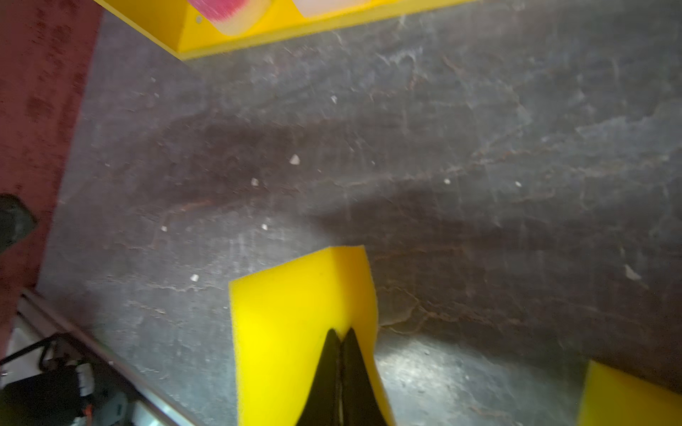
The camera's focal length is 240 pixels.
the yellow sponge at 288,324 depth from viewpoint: 104 millimetres
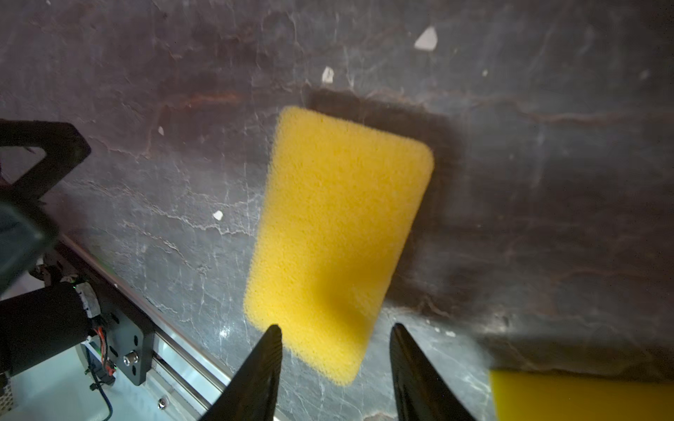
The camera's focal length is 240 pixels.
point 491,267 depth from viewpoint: 106 millimetres
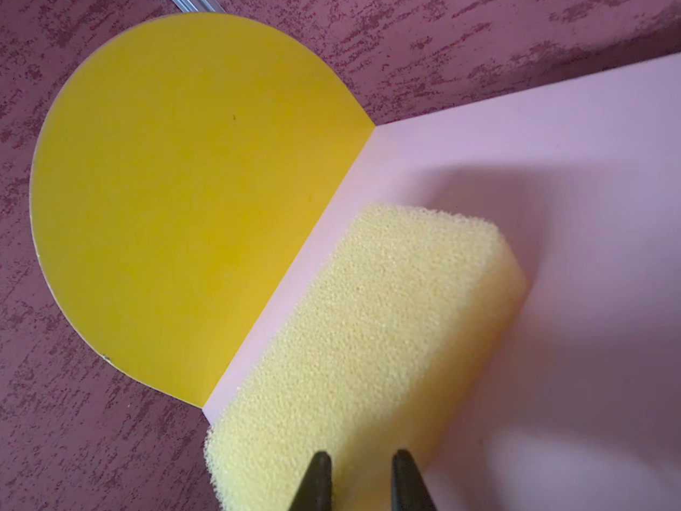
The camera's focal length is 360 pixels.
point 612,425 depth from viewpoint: 81 millimetres
